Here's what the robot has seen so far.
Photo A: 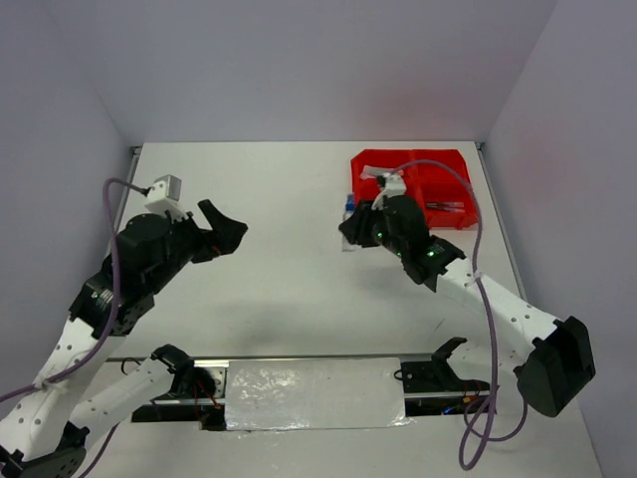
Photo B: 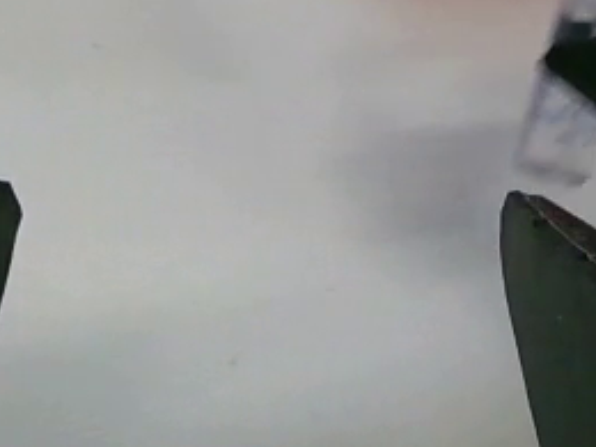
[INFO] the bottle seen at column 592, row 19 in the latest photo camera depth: 34.4 cm
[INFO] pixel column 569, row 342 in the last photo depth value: 11.6 cm
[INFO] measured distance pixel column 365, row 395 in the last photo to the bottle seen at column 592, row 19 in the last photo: 26.3 cm
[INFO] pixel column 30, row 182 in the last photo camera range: 43.1 cm
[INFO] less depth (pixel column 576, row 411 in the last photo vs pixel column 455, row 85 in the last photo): pixel column 576, row 411 in the last photo
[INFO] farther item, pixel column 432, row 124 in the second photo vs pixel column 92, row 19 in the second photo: pixel column 432, row 124 in the second photo
